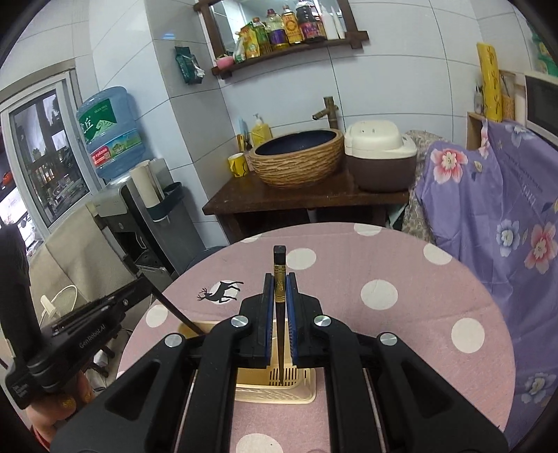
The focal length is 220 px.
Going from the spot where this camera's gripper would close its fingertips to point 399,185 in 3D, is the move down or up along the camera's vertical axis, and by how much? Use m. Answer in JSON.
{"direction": "up", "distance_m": 0.159}

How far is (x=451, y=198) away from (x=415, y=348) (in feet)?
1.608

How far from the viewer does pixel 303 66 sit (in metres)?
0.811

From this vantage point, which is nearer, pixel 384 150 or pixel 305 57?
pixel 384 150

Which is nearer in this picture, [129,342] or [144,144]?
[129,342]

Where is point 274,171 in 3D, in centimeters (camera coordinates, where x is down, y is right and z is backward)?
(-18.7, -1.4, -73.2)

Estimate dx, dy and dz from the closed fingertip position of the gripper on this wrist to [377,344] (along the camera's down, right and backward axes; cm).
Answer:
(0.5, 3.3, 6.9)

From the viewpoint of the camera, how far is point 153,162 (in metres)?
0.802

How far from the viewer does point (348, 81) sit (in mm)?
800

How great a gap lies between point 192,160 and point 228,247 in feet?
1.532

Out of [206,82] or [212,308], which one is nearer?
[212,308]

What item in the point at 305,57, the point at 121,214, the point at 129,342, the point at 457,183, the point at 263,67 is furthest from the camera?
the point at 263,67

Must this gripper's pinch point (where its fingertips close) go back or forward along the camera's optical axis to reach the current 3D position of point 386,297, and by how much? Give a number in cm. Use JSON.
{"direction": "forward", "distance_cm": 21.2}

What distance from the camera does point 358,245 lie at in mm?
469

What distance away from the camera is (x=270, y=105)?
3.207 feet

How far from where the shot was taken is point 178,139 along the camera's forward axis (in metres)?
0.775

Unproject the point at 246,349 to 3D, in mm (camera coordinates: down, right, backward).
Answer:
(44, -11, -66)

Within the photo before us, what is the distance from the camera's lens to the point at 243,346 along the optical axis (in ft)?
0.220

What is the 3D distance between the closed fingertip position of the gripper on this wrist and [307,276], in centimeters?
32.4

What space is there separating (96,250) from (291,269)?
983 mm

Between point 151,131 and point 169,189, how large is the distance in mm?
288

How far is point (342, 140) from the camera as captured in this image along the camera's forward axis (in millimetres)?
726

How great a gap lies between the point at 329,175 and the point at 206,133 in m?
0.597

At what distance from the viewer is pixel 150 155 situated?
845mm

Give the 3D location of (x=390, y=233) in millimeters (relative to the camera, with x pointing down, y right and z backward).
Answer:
(20, 268, -467)

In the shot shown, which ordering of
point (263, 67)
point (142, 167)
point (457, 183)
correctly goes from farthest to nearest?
point (263, 67), point (142, 167), point (457, 183)

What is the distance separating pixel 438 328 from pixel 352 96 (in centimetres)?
98.7
